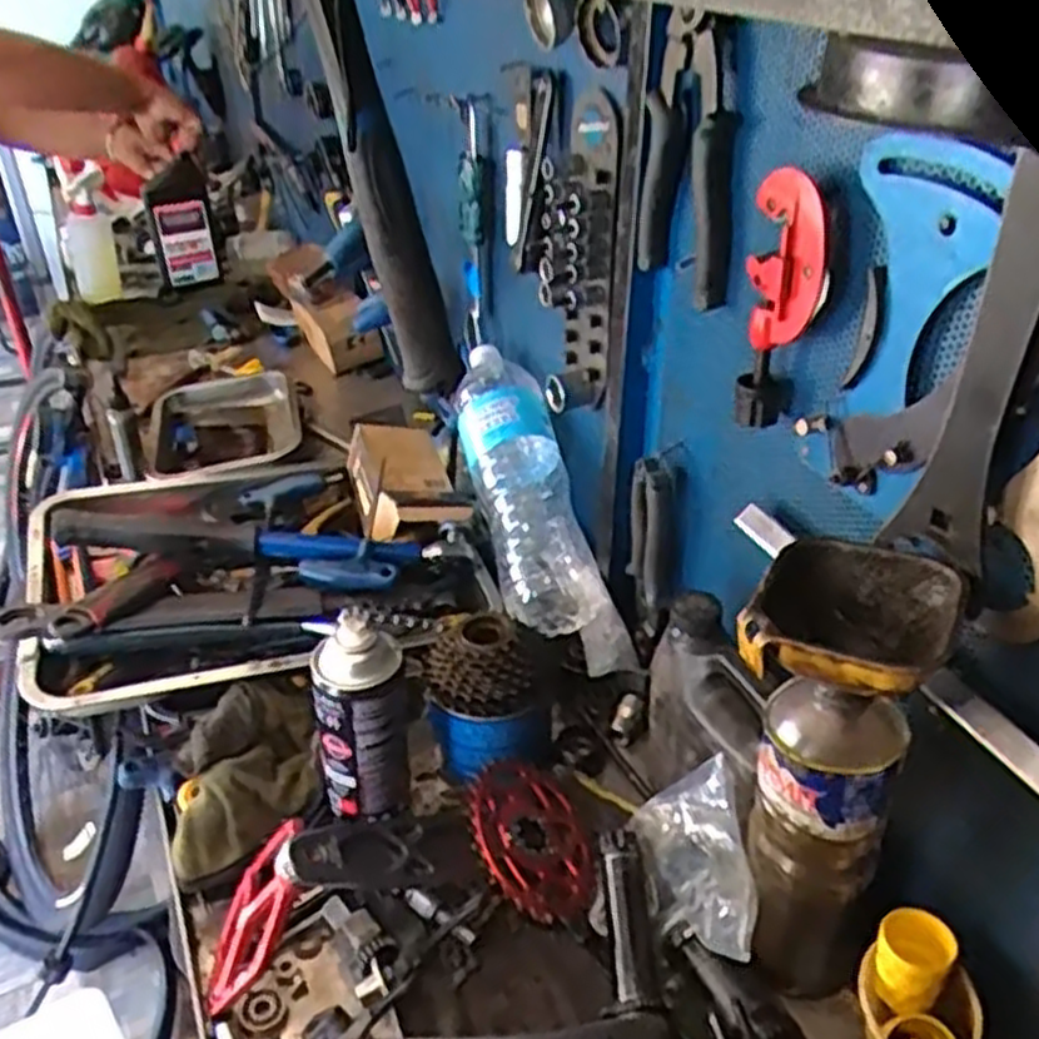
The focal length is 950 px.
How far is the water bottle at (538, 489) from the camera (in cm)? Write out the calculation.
Edge pixels: (474, 348), (566, 635)
Actual size ≈ 28.5 cm
Size in the image = √((566 − 474)² + (635 − 348)²) = 301 px
Depth = focal length × actual size / size in the image = 950 × 28.5 / 301 = 90.0 cm
